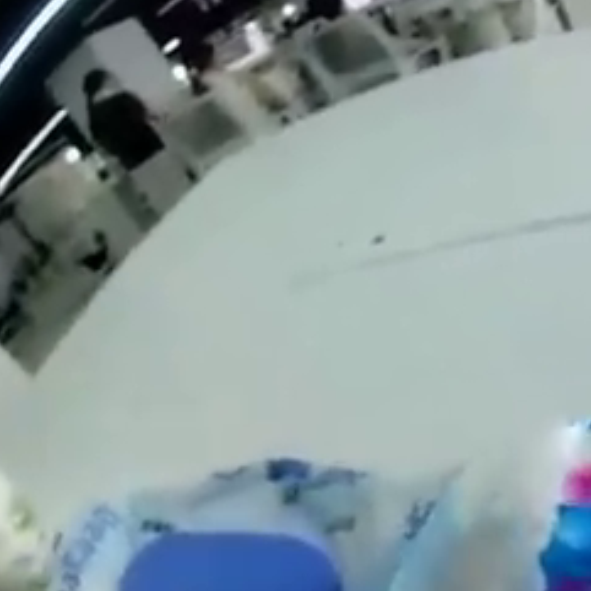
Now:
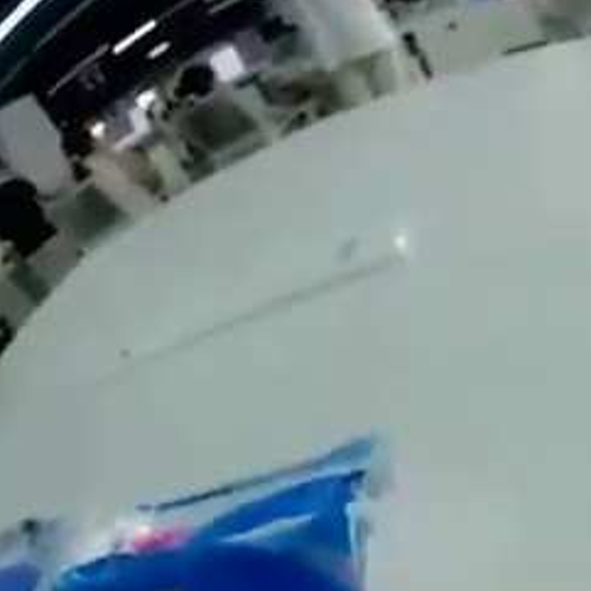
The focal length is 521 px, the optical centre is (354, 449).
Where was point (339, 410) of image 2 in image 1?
out of view
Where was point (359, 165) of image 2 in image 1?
out of view
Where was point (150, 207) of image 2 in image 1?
[270, 126]
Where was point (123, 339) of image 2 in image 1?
[351, 227]
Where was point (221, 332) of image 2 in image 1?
[541, 228]
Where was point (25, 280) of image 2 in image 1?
[128, 195]
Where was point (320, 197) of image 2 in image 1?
[586, 109]
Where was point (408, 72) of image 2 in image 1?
[547, 21]
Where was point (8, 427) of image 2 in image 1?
[168, 323]
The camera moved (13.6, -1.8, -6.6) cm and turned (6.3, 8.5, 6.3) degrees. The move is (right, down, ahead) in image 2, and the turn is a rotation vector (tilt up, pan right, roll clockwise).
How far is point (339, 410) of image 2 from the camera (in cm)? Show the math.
In image 1: out of view, so can't triangulate
Depth by eye ~ 22.3 cm
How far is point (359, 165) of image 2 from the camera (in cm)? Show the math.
In image 1: out of view, so can't triangulate
Depth by eye ~ 45.8 cm
